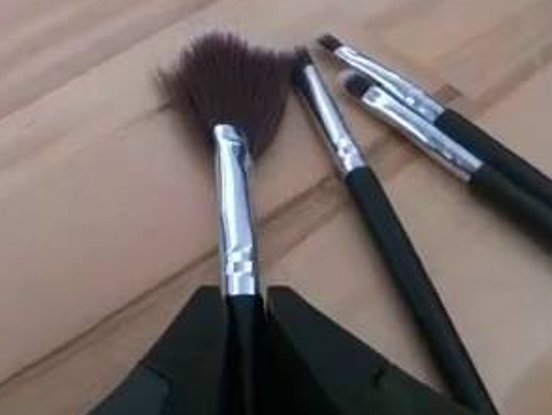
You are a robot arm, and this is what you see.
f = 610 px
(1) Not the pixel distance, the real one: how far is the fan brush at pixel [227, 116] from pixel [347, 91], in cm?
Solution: 3.2 centimetres
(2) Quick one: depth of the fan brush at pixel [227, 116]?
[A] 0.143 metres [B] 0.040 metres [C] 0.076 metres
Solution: [A]
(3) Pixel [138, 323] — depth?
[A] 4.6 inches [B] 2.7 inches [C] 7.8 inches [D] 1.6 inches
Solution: [A]
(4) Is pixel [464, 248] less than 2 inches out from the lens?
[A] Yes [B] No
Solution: [B]
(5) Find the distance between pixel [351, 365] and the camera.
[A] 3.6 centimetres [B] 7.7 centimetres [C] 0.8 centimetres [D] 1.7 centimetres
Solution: [B]
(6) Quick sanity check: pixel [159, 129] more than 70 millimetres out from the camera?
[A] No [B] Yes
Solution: [B]
